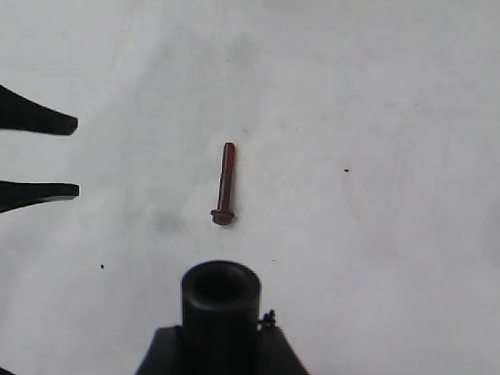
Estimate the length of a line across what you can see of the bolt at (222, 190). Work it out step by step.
Actual span ≈ 7.6 cm
Edge pixels: (222, 225), (224, 144)
Apparent span = sqrt((224 - 222)^2 + (225 - 144)^2) = 81 px
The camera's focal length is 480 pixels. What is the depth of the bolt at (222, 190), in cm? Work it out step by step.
Depth = focal length * actual span / apparent span = 480 * 7.6 / 81 = 45.0 cm
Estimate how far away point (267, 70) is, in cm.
44.5
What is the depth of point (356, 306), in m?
0.368
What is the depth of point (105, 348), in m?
0.439
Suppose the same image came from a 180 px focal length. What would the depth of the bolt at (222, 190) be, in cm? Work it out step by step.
Depth = focal length * actual span / apparent span = 180 * 7.6 / 81 = 16.9 cm
